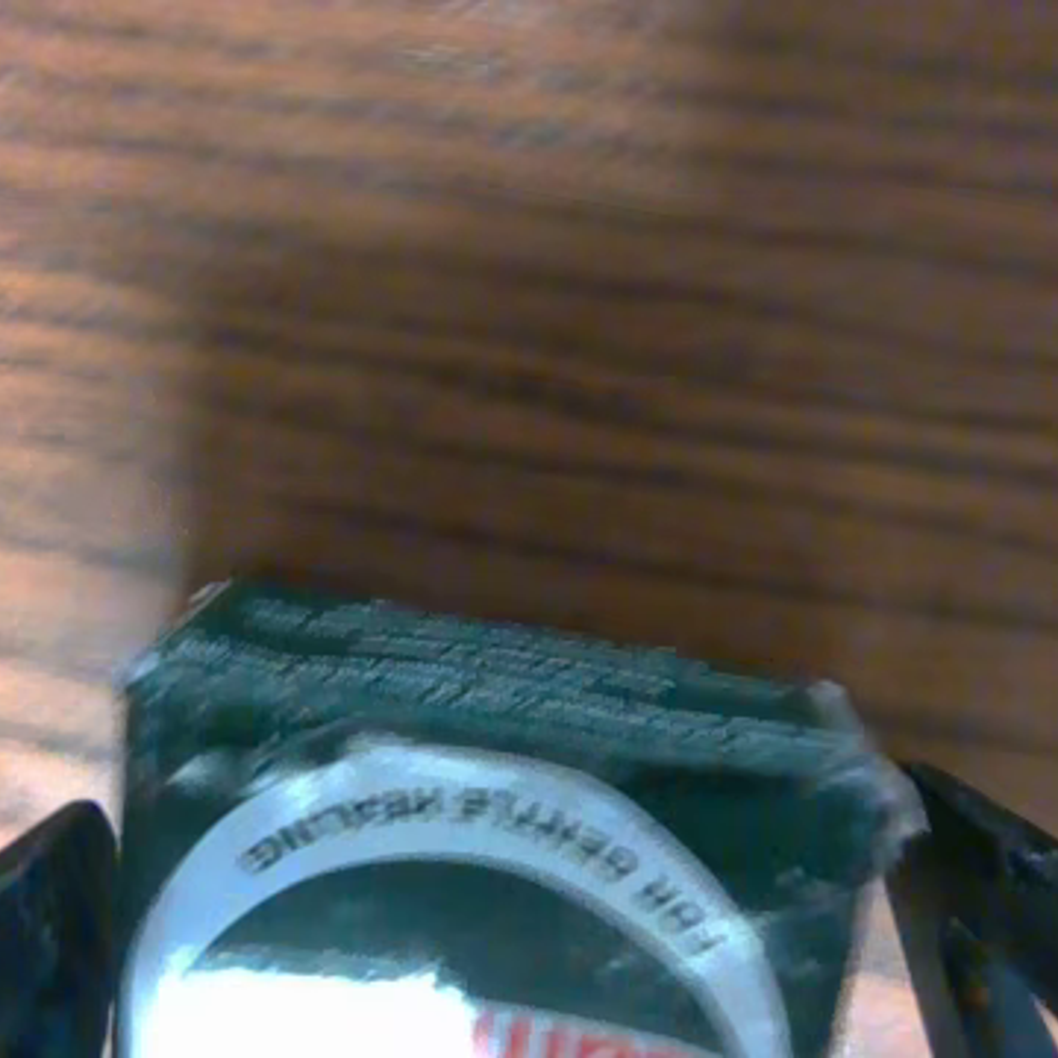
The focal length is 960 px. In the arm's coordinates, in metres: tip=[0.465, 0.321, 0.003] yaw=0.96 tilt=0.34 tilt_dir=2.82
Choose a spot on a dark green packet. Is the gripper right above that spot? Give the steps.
Dark green packet: pixel (509, 841)
Going straight down, the gripper lands at: (477, 874)
Gap right in the image: about 0.005 m
Gap up in the image: about 0.013 m
Image right, in the arm's axes = (cos(yaw), sin(yaw)) = (cos(0.96), sin(0.96)) = (0.574, 0.819)
Image up, in the arm's axes = (-sin(yaw), cos(yaw)) = (-0.819, 0.574)
Move = gap right * image right + gap up * image up = 0.005 * (0.574, 0.819) + 0.013 * (-0.819, 0.574) = (-0.008, 0.012) m
Target = tip + move = (0.465, 0.321) + (-0.008, 0.012) = (0.457, 0.333) m
Distance to move = sqrt((-0.008)^2 + 0.012^2) = 0.014 m
Lined up (within 0.02 m)? 0.014 < 0.02, so yes
